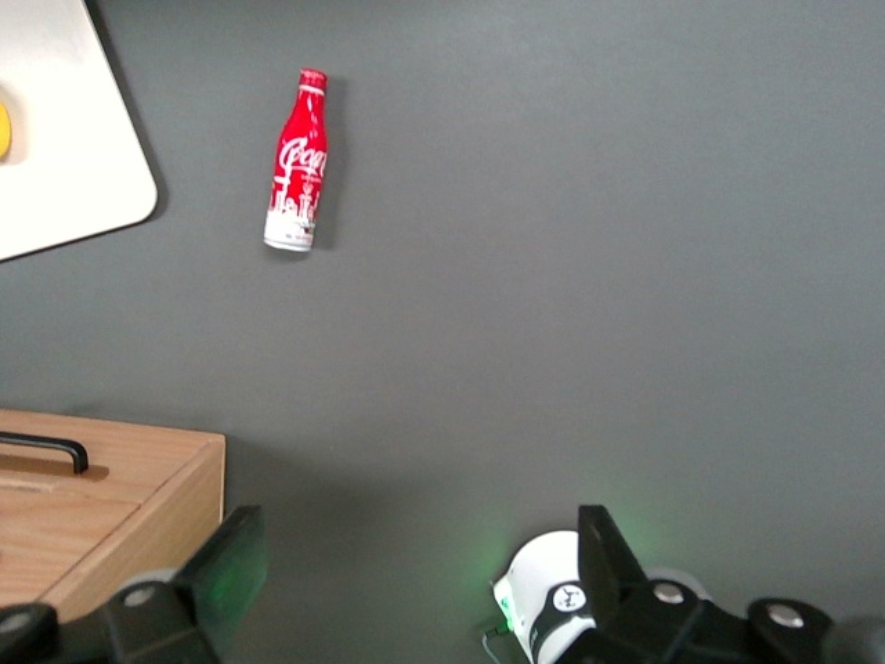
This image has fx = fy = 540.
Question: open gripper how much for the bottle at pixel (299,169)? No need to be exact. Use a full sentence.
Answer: The real-world width of the bottle at pixel (299,169) is close to 5 centimetres.

